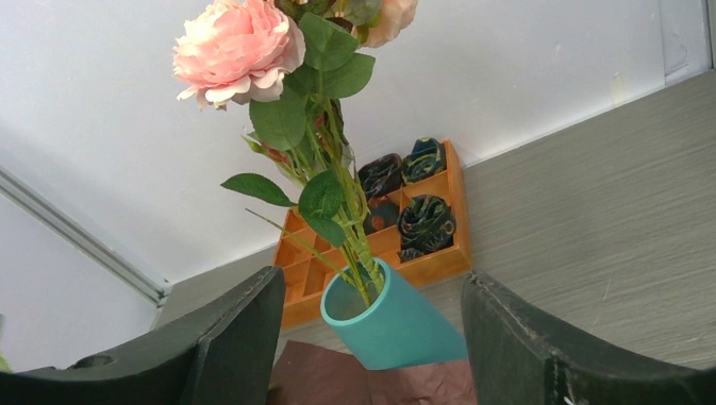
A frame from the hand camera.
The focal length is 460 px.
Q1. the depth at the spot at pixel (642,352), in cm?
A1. Around 42.4 centimeters.

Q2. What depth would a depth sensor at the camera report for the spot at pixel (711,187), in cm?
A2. The spot at pixel (711,187) sits about 50.5 centimeters away.

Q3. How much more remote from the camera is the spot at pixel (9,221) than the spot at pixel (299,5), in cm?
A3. The spot at pixel (9,221) sits 63.9 centimeters further back.

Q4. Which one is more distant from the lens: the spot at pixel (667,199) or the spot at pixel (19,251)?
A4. The spot at pixel (19,251), I'd say.

